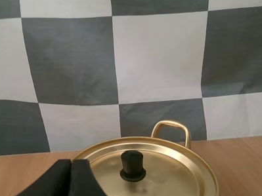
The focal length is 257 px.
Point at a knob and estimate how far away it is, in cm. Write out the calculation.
Pixel: (133, 166)
Opposite edges: (132, 150), (132, 181)
Size in pixels = 181 - 150 = 31 px
Physical size ≈ 3.3 cm
Depth = focal length · physical size / size in pixels = 257 · 3.3 / 31 = 27.4 cm
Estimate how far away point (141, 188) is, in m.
0.258
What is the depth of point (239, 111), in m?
0.467
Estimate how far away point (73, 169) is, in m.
0.113
